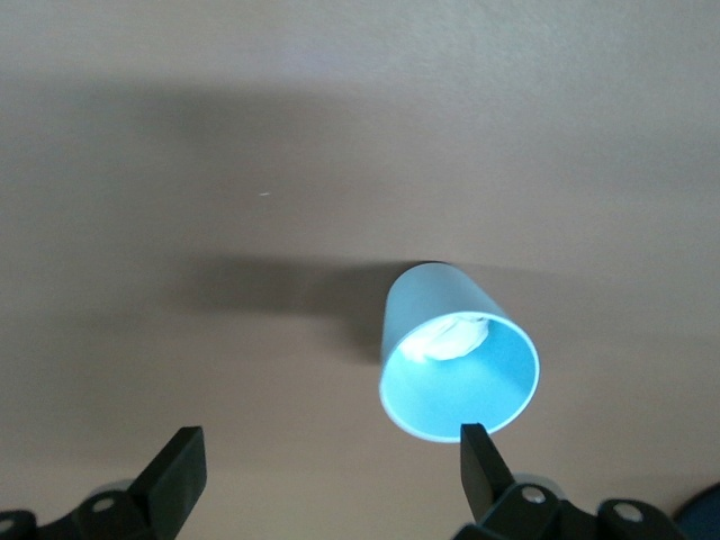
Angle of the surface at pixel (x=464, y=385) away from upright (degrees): 10
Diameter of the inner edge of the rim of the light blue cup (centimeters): 7.1
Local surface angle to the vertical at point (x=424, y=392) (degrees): 7
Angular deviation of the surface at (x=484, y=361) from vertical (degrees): 11
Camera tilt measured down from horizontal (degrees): 65
